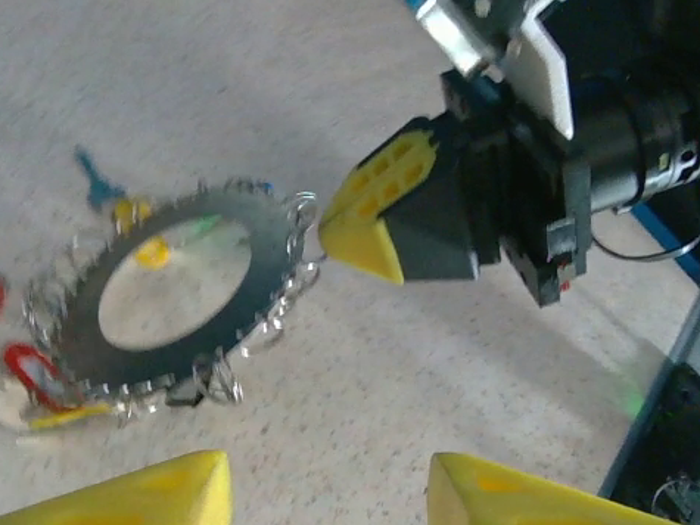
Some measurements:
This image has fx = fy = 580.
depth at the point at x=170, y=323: 33cm
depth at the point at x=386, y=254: 24cm
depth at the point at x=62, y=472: 26cm
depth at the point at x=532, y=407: 44cm
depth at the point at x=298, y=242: 25cm
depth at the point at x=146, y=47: 44cm
